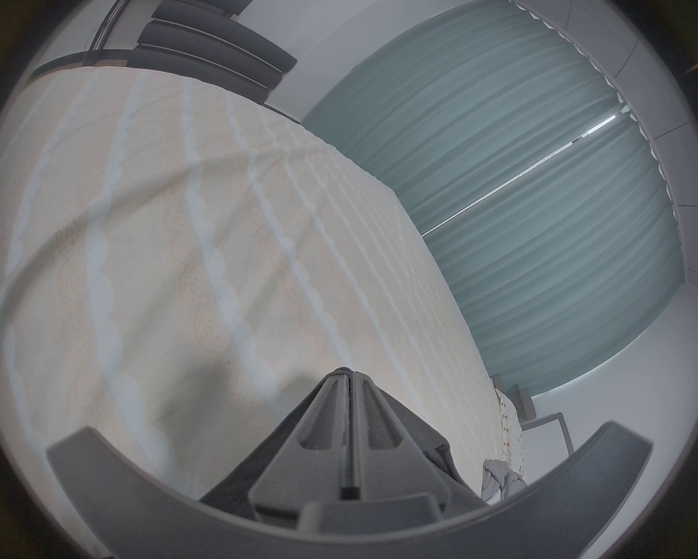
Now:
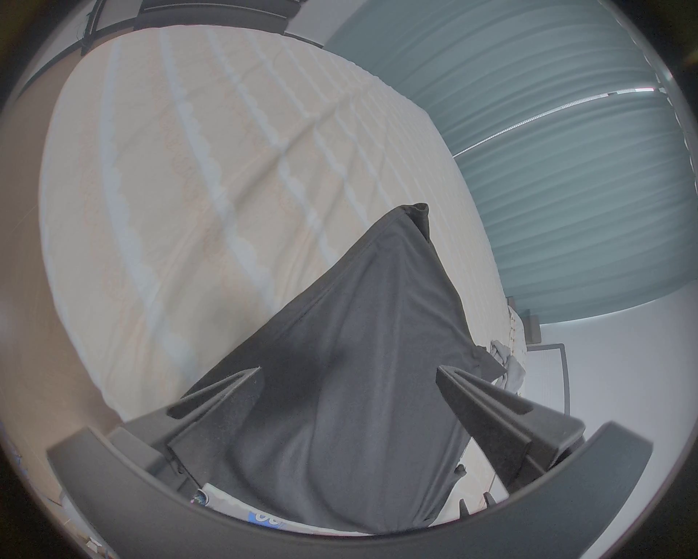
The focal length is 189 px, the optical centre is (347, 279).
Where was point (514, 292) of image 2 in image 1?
[501, 369]
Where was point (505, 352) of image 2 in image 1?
[501, 471]
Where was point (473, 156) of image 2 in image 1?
[446, 231]
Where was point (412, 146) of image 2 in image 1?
[368, 229]
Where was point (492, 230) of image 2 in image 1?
[471, 308]
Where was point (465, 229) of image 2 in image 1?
[445, 332]
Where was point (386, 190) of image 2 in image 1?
[266, 355]
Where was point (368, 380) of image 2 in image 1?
out of view
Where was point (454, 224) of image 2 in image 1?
[430, 337]
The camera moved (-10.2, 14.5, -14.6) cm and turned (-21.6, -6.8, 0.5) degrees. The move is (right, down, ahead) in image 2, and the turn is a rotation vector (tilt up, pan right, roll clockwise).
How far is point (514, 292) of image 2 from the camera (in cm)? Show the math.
Same point in image 1: (501, 369)
Lens distortion: too large to triangulate
Depth ~ 136.1 cm
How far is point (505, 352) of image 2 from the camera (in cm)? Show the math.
Same point in image 1: (501, 471)
Lens distortion: too large to triangulate
Depth ~ 55.2 cm
